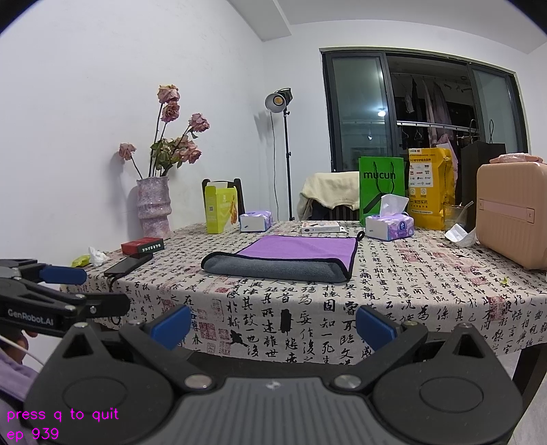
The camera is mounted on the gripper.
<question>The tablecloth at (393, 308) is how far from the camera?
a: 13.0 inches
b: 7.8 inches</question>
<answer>a</answer>
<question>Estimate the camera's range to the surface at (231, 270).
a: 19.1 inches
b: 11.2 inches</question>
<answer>a</answer>
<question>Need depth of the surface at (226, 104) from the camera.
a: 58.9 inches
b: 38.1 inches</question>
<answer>a</answer>
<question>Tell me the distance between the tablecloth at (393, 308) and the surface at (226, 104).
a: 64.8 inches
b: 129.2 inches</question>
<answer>a</answer>
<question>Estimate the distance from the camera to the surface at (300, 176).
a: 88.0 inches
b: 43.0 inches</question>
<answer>a</answer>
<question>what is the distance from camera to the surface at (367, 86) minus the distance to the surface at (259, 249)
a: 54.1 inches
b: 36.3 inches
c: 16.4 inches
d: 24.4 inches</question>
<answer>a</answer>
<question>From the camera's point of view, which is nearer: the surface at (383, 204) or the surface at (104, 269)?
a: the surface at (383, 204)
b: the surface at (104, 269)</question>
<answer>b</answer>
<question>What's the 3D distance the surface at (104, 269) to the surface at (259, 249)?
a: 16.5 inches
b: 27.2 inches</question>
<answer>a</answer>
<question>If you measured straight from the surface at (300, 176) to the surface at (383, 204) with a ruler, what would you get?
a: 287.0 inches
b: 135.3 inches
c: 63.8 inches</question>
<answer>c</answer>
